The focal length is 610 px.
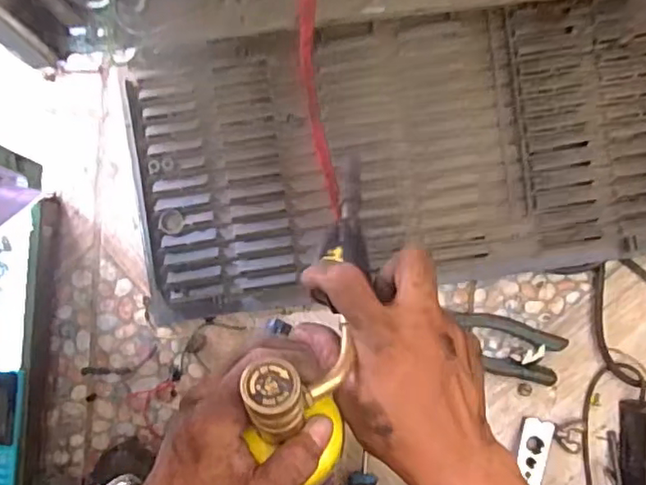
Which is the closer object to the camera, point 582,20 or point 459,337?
point 459,337

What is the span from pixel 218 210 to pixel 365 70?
0.202 meters

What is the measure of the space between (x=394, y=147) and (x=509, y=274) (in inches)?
6.94

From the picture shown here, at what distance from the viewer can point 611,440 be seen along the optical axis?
61.7 centimetres

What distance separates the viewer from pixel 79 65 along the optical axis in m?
0.672

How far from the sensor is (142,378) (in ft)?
2.089

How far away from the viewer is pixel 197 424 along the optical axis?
315 millimetres

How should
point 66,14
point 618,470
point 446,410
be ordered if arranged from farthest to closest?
1. point 618,470
2. point 66,14
3. point 446,410

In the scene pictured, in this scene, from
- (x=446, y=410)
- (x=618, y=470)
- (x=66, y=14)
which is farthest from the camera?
(x=618, y=470)

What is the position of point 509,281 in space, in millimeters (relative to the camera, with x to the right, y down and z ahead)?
(193, 46, 643)

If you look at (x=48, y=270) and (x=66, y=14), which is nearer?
(x=66, y=14)

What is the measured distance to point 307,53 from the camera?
497 mm

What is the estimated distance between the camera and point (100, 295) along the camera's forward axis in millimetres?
649

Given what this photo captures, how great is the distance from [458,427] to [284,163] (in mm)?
379

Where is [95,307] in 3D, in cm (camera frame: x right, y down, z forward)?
(-24.5, 7.3, 64.7)

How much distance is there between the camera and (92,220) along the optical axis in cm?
65.7

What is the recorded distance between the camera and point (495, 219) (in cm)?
62.5

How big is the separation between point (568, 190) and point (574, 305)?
116 millimetres

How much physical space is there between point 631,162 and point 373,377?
42.3 centimetres

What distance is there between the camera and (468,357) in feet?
1.151

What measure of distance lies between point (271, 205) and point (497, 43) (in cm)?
27.1

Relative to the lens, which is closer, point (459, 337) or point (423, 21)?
point (459, 337)

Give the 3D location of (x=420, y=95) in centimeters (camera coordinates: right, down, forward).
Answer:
(9.5, -13.7, 63.3)
